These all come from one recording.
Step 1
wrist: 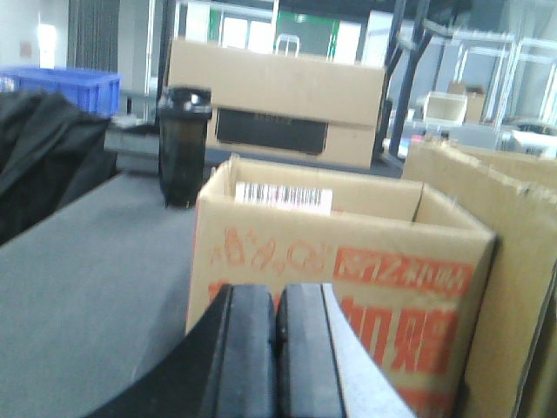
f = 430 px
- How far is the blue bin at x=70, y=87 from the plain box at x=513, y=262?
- 1281 mm.
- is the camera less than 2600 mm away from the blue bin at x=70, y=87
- Yep.
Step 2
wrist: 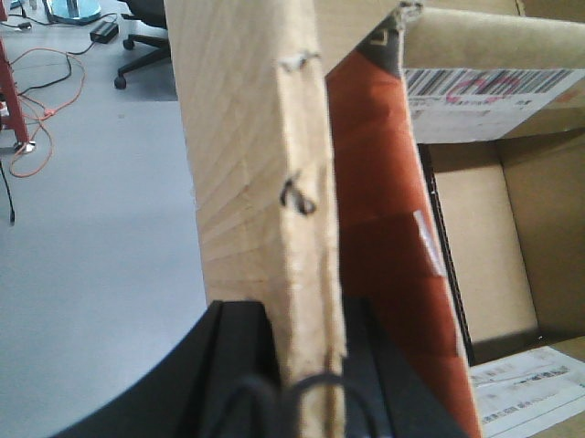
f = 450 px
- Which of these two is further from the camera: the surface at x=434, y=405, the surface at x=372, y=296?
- The surface at x=372, y=296.
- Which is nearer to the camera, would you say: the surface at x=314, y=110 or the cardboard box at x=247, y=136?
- The surface at x=314, y=110.
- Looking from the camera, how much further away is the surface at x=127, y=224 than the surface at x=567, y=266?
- 903 mm.
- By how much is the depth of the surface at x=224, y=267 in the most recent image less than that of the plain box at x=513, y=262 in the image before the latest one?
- 121 mm.
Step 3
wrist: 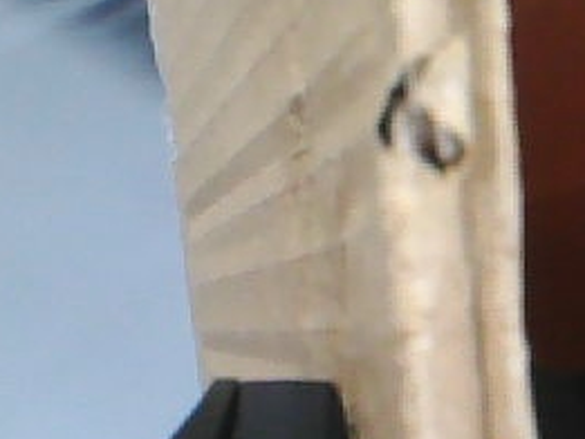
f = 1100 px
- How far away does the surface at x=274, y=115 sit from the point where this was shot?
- 125 mm.
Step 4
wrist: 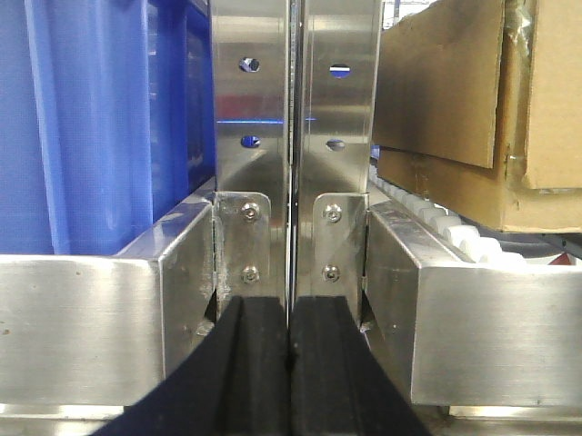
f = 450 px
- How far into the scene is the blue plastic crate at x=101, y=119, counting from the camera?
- 215 mm.
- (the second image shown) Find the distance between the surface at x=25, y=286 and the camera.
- 1097 mm.
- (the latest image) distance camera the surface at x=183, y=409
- 64 mm.
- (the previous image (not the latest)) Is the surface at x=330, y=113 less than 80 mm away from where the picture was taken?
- Nope.
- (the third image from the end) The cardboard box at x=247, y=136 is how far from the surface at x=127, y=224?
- 1161 mm.
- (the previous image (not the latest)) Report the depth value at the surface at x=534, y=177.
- 164 mm.
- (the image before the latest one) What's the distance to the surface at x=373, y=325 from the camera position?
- 89 mm.
